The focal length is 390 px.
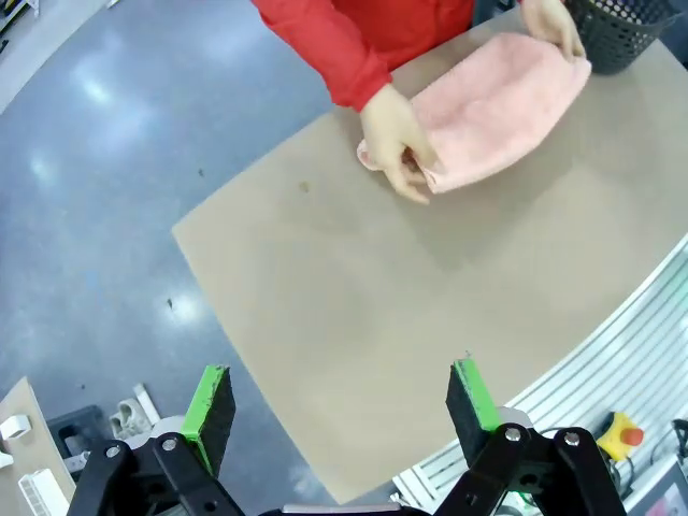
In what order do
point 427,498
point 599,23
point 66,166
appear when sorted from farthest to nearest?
point 66,166 > point 427,498 > point 599,23

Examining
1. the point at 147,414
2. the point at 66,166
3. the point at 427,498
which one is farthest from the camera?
the point at 66,166

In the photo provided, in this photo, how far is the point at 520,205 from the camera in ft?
2.02

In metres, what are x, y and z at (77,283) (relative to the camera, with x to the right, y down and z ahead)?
(-1.434, 0.104, 1.772)

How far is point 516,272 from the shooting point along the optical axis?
1.971 feet

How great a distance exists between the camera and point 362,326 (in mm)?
627

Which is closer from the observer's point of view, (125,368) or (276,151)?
(276,151)

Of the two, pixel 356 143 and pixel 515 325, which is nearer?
pixel 515 325

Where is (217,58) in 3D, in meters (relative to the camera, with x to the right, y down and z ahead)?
(-0.682, -1.116, 1.846)

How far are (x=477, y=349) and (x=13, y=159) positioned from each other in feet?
10.39

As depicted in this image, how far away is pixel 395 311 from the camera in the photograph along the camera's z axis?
623 mm

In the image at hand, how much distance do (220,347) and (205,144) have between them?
962mm

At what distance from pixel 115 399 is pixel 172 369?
0.41 metres

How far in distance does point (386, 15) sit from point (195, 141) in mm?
1454

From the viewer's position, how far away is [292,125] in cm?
169.1

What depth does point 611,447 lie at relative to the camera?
0.58m

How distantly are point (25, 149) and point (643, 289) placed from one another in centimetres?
337.2

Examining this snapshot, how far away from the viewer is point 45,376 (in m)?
1.72

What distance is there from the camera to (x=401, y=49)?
0.67 metres

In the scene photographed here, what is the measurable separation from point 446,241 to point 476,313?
0.420 feet

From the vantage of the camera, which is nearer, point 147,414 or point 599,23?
point 599,23

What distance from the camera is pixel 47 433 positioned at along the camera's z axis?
85.0cm

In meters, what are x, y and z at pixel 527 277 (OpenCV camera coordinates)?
(0.304, 0.023, 0.596)
